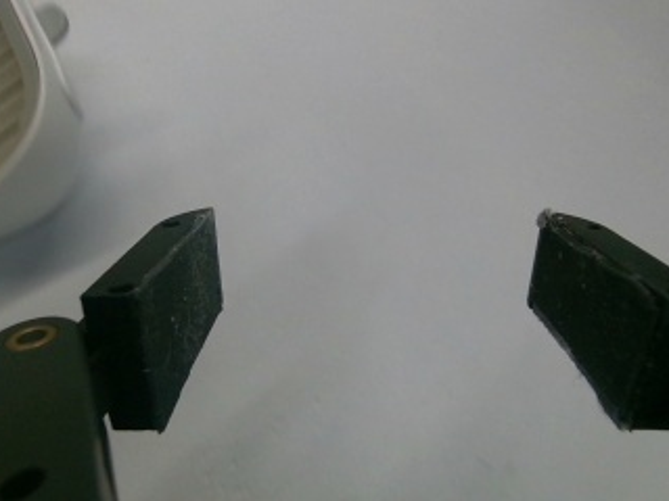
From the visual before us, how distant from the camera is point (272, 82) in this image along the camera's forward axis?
25.7 cm

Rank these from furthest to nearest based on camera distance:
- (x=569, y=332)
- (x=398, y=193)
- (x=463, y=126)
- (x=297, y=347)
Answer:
(x=463, y=126) → (x=398, y=193) → (x=297, y=347) → (x=569, y=332)

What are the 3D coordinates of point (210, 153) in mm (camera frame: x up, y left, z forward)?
(48, 61, 226)

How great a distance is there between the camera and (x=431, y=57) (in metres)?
0.291

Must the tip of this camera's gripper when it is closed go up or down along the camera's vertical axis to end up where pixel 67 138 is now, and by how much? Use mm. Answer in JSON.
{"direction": "up", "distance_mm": 35}

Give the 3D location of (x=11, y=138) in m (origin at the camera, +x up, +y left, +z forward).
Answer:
(0.041, 0.119, 0.169)

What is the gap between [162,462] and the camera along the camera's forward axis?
0.158 meters

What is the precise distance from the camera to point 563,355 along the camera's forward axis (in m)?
0.204

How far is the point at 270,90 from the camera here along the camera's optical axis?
25.3cm

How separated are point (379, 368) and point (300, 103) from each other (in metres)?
0.151

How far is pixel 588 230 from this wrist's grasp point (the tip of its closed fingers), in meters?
0.048

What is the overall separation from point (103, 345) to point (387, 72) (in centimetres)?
24.8

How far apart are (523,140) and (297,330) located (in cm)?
18.1

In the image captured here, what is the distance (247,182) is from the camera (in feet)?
0.727

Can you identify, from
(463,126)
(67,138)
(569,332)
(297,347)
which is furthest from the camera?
(463,126)

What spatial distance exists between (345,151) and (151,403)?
0.186 meters

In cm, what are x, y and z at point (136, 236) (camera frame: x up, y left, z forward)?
(0.6, 8.5, 19.9)

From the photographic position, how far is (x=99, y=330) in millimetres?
75

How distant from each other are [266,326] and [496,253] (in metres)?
0.120

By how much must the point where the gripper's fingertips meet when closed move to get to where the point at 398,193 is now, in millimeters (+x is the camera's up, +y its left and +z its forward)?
(25, -25, 127)

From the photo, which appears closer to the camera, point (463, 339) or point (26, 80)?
point (26, 80)

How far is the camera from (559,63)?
30.7 centimetres

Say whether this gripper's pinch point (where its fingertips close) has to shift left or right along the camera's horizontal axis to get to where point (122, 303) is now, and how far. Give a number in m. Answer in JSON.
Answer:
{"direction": "left", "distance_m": 0.042}

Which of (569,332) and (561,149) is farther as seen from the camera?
(561,149)

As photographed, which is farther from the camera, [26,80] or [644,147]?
[644,147]

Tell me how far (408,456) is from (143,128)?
0.194m

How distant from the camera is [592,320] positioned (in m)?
0.085
